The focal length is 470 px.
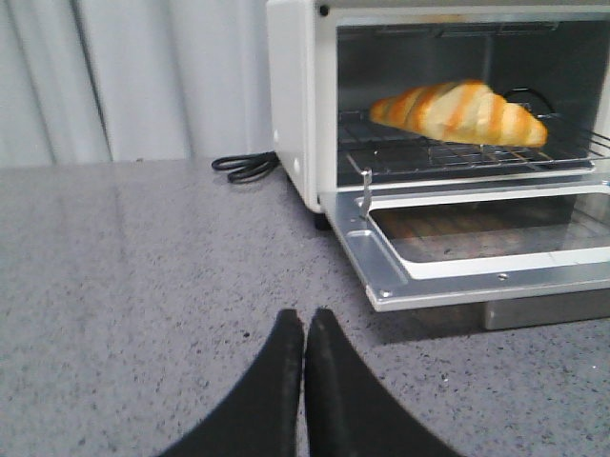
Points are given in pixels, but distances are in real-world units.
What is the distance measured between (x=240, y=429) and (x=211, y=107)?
0.625 meters

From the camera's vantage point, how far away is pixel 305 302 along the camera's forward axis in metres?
0.323

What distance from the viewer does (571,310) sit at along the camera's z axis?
299 mm

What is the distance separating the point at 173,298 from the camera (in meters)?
0.331

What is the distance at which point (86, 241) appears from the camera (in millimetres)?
416

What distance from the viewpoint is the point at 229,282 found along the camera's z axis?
35.0 centimetres

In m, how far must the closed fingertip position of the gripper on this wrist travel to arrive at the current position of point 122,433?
0.158

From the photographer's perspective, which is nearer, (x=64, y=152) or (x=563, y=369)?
(x=563, y=369)

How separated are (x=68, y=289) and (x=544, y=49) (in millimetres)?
509

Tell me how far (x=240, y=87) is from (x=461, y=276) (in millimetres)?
452

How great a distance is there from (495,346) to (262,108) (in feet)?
1.532

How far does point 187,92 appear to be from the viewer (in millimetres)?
644

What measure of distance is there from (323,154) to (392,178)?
8.2 centimetres

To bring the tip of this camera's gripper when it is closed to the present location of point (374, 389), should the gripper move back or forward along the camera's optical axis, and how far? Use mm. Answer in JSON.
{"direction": "back", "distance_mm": 39}

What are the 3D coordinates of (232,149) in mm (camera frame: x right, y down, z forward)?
(-106, -86, 676)

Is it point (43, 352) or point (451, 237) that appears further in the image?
point (451, 237)

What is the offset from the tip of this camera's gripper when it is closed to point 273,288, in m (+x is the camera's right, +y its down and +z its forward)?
(-0.023, 0.025, 0.224)

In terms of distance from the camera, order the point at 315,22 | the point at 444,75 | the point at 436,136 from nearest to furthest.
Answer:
the point at 315,22, the point at 436,136, the point at 444,75

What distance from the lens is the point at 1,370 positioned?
0.265m

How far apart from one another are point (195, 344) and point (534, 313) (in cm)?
20.9

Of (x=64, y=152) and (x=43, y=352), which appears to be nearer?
(x=43, y=352)

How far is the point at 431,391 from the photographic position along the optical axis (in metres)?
0.248

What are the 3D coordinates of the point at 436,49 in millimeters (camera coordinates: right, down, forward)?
(160, -198, 582)

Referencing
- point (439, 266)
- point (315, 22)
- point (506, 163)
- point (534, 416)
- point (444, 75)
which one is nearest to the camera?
point (534, 416)

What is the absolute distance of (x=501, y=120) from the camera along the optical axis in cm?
39.2

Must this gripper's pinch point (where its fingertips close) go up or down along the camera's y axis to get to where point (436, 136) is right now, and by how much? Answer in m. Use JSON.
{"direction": "up", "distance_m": 0.097}

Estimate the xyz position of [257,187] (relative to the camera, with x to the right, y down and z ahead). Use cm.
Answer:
(-5.5, -2.6, 54.2)
